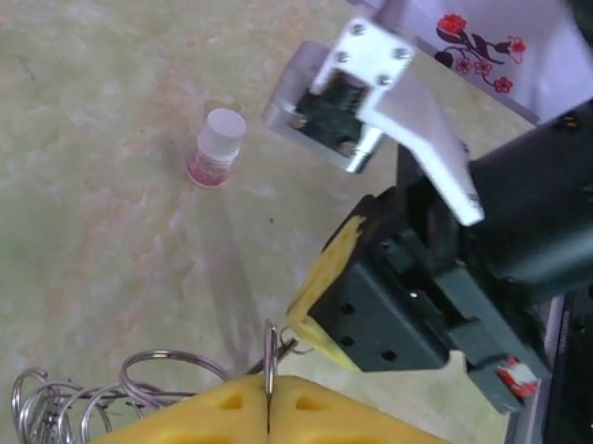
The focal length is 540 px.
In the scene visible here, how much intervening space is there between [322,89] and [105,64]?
0.29 m

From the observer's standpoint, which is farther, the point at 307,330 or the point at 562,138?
the point at 307,330

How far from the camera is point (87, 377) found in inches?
10.31

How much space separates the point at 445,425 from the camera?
0.33 meters

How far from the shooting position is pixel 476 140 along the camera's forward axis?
1.770ft

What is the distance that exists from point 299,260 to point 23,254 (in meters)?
0.17

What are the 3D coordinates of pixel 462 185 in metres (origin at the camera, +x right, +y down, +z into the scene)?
(0.053, -0.012, 0.174)

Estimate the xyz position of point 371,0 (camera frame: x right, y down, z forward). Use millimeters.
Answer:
(92, -273, 656)

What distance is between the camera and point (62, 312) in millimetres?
275

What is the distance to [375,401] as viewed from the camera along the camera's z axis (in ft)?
1.05

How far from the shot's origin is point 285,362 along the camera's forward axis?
311 mm

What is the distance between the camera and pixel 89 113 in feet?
1.19

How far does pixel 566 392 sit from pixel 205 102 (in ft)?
1.08

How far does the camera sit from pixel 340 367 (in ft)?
1.06

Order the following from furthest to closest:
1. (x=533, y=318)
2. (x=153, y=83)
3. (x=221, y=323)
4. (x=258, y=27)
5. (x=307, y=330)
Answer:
(x=258, y=27)
(x=153, y=83)
(x=221, y=323)
(x=307, y=330)
(x=533, y=318)

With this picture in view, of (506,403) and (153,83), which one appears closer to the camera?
(506,403)

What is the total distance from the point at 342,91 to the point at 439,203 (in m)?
0.06

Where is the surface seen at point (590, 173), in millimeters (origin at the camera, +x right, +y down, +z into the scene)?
(88, -15, 165)

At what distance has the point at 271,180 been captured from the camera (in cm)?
39.3

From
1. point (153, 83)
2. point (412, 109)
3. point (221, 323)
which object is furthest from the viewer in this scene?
point (153, 83)

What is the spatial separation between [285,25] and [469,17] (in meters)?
0.23

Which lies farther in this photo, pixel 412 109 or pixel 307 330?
pixel 307 330
